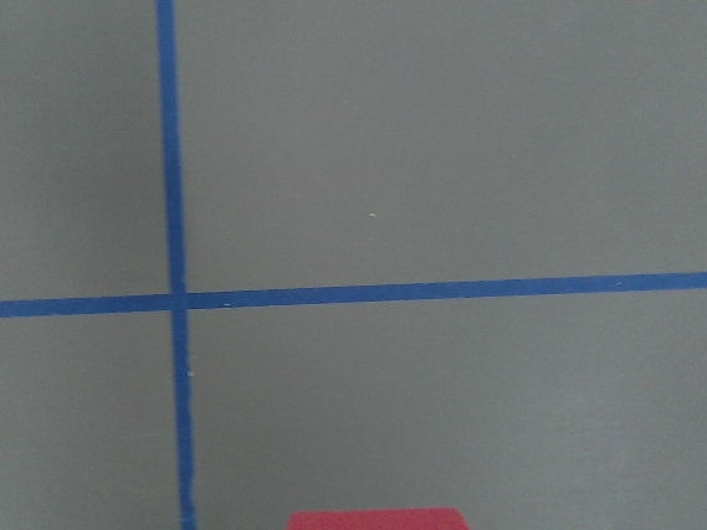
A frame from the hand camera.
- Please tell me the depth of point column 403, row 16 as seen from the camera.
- about 335 mm
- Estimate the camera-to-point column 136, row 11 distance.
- about 325 mm
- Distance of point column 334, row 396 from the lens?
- about 353 mm
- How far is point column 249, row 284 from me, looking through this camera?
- about 344 mm
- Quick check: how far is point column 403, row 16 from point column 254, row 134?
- about 109 mm
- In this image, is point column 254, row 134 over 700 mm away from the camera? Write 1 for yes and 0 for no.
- 0
